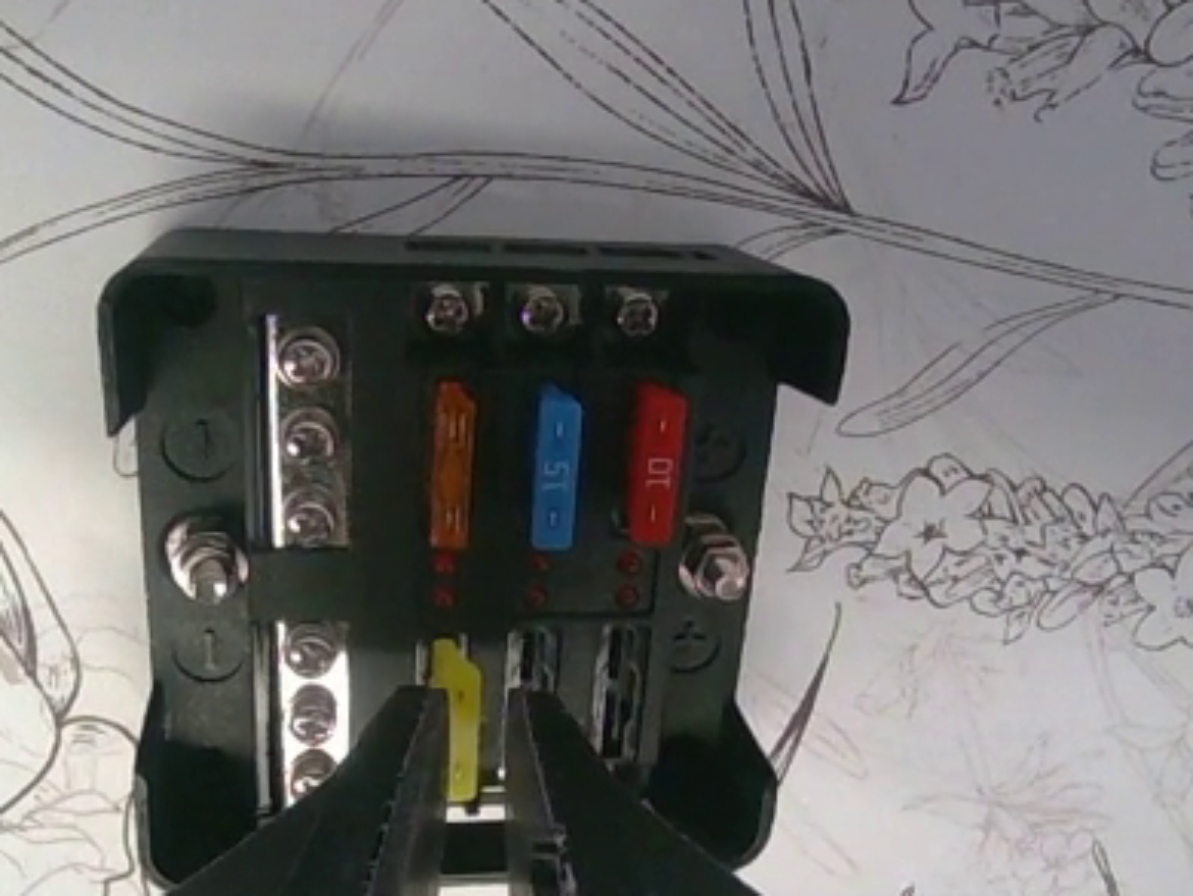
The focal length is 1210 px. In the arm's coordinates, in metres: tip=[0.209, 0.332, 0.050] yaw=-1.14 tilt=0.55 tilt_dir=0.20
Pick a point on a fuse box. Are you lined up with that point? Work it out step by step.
Fuse box: pixel (463, 567)
Where the gripper would land: (436, 667)
Gap right in the picture ≈ 0.004 m
Gap up in the picture ≈ 0.015 m
Picture right, in the arm's axes = (cos(yaw), sin(yaw)) = (cos(-1.14), sin(-1.14)) = (0.418, -0.909)
Picture up, in the arm's axes = (-sin(yaw), cos(yaw)) = (0.909, 0.418)
Move = gap right × picture right + gap up × picture up = 0.004 × (0.418, -0.909) + 0.015 × (0.909, 0.418) = (0.015, 0.003) m
Target = tip + move = (0.209, 0.332) + (0.015, 0.003) = (0.224, 0.335) m
Distance to move = √(0.015² + 0.003²) = 0.015 m
Lined up (within 0.02 m)? 0.015 < 0.02, so yes
